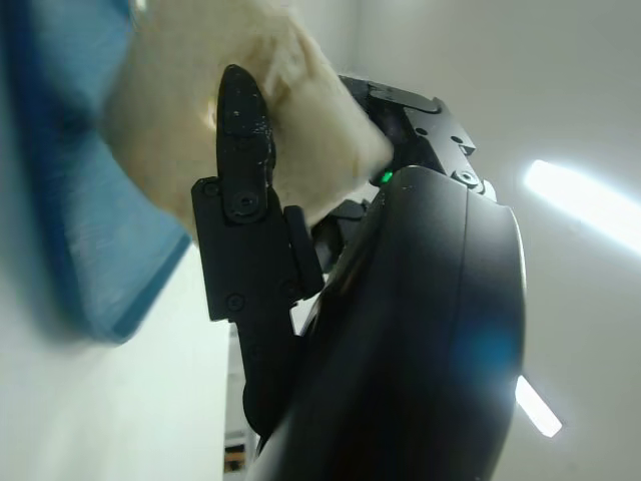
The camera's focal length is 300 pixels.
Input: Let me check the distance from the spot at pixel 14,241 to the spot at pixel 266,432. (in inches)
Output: About 4.8 inches.
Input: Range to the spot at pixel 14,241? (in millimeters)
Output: About 115 millimeters.
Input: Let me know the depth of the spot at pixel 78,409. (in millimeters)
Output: About 148 millimeters.
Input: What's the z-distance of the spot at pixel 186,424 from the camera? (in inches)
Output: About 12.2 inches.
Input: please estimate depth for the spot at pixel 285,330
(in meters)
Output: About 0.075 meters.
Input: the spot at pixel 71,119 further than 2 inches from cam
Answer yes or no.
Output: Yes.
